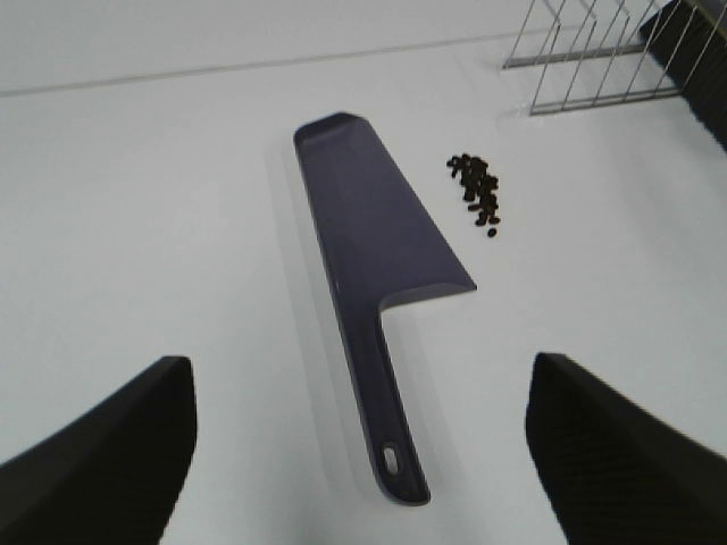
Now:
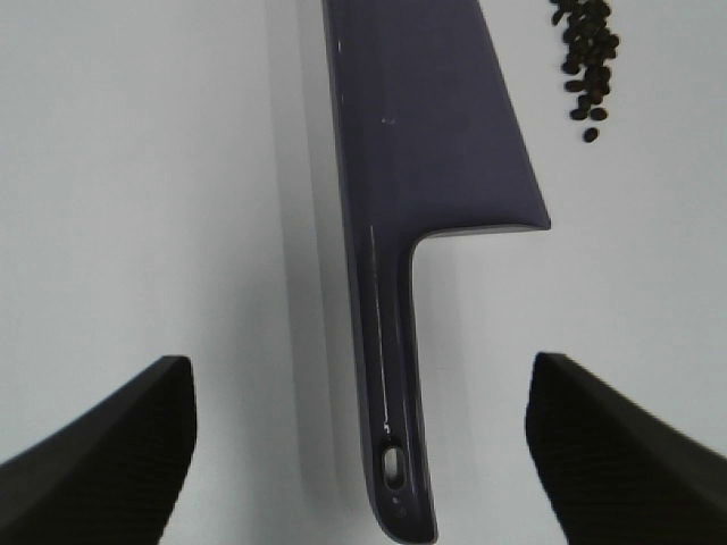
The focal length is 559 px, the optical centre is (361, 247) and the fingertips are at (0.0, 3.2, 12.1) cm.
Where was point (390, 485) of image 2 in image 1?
[391, 470]
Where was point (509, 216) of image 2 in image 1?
[444, 280]
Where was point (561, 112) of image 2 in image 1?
[469, 223]
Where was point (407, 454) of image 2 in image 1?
[401, 448]
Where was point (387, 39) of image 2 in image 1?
[347, 197]
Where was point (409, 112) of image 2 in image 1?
[367, 235]
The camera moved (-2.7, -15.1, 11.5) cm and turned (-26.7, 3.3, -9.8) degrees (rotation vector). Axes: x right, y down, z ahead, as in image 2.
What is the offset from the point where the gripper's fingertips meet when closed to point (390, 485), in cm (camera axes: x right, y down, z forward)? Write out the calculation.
Match in image 1: (391, 470)
Lens distortion: small
Without the rotation = (391, 470) rotated by (26.7, -3.3, 9.8) degrees = (343, 199)
Shift in y = 199 - 485 = -286 px
Pixels from centre = 199 - 247 = -48 px
Depth = (focal length * move down - pixels from centre * move ahead) / shift = (559 * (-15.1) - (-48) * 11.5) / (-286) = (-8440.9 - (-552)) / (-286) = -7888.9 / (-286) = 27.6 cm
Right of the camera: about 1.4 cm
Down from the camera: about 11.6 cm
Offset = (right, down, depth) - fingertips = (1.4, 11.6, 27.6) - (0.0, 3.2, 12.1) = (1.4, 8.4, 15.5) cm
If I closed now, would that point be between the fingertips? no
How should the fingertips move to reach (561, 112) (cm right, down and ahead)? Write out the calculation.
Match in image 1: (469, 223)
Lens distortion: small
Without the rotation = (469, 223) rotated by (26.7, -3.3, 9.8) degrees = (475, -42)
Shift in y = -42 - 112 = -154 px
Pixels from centre = -42 - 247 = -289 px
Depth = (focal length * move down - pixels from centre * move ahead) / shift = (559 * (-15.1) - (-289) * 11.5) / (-154) = (-8440.9 - (-3323.5)) / (-154) = -5117.4 / (-154) = 33.2 cm
Right of the camera = (x - centre x) * depth / focal length = (561 - 361) * 33.2 / 559 = 11.9 cm
Down from the camera = (y - centre y) * depth / focal length = (112 - 247) * 33.2 / 559 = -8.0 cm
Offset = (right, down, depth) - fingertips = (11.9, -8.0, 33.2) - (0.0, 3.2, 12.1) = (11.9, -11.2, 21.1) cm
If I closed now, would that point be between the fingertips? no
